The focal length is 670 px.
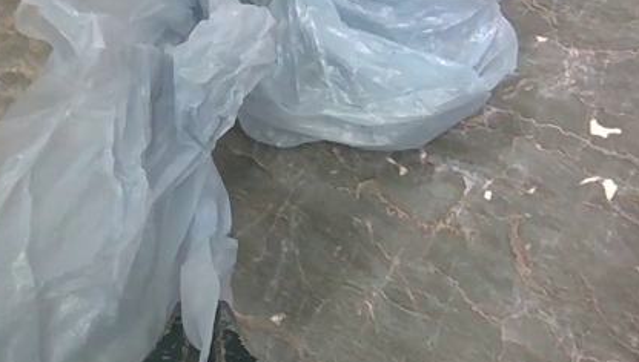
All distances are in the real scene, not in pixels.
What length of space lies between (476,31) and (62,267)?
0.168 metres

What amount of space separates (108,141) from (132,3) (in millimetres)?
46

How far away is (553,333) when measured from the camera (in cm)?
23.0

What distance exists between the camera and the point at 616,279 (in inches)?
9.44

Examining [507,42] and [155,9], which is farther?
[507,42]

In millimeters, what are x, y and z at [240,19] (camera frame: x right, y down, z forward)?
(-20, -40, 166)

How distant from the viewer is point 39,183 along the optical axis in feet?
0.433

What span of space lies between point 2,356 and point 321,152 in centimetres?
16.4

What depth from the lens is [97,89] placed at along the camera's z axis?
145mm

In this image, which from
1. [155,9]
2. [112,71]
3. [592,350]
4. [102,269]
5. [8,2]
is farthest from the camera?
[8,2]

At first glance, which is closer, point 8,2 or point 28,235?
point 28,235

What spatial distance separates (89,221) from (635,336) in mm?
184

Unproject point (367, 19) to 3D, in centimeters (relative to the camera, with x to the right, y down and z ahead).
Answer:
(1.5, -5.4, 23.3)

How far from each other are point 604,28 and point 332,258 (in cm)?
14.9

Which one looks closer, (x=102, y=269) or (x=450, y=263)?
(x=102, y=269)

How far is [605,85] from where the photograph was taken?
0.918ft

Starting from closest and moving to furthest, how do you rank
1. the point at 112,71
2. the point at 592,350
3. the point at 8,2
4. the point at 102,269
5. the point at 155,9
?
the point at 102,269 → the point at 112,71 → the point at 155,9 → the point at 592,350 → the point at 8,2

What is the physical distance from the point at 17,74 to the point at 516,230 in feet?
0.699

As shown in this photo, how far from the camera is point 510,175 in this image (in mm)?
259

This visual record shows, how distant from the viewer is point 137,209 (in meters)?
0.132

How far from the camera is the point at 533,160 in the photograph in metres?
0.263

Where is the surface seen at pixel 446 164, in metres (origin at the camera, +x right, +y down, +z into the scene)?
(0.046, -0.005, 0.261)

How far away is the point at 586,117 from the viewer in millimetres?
272
